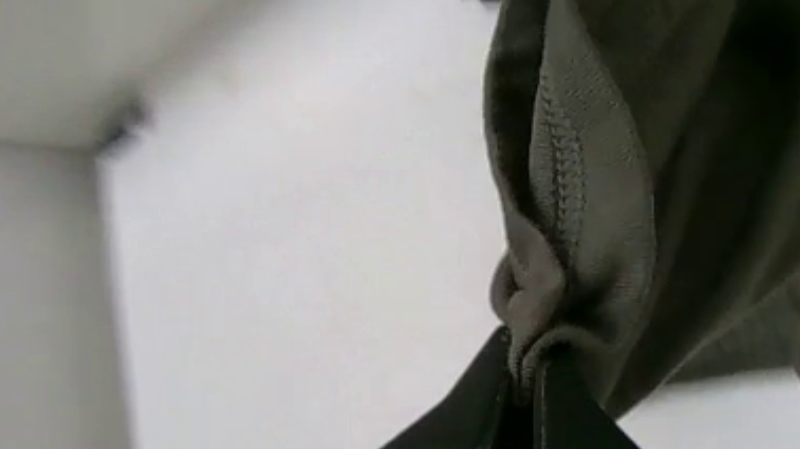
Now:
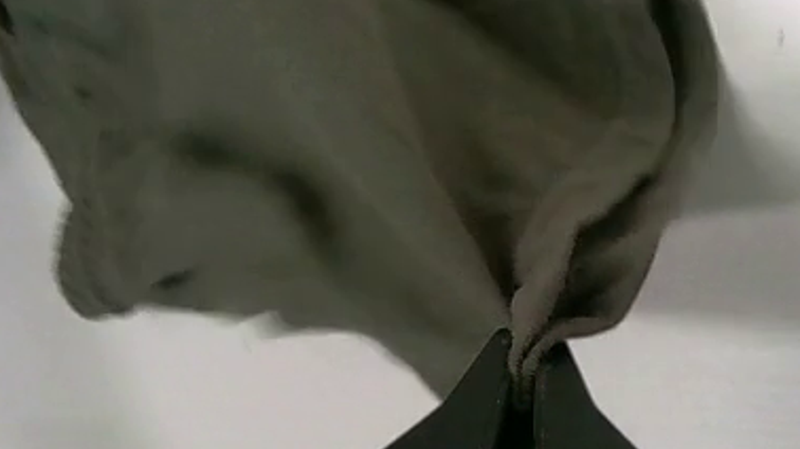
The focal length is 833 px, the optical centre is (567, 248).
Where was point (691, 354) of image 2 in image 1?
out of view
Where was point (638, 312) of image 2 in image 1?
out of view
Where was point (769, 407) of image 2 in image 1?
out of view
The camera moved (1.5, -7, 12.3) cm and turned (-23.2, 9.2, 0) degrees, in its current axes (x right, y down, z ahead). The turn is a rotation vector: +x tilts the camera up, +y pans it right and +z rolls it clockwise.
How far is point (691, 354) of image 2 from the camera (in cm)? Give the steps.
In image 1: out of view, so can't triangulate
Depth ≈ 31.8 cm
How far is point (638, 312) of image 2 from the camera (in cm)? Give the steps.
In image 1: out of view, so can't triangulate
Depth ≈ 32.4 cm
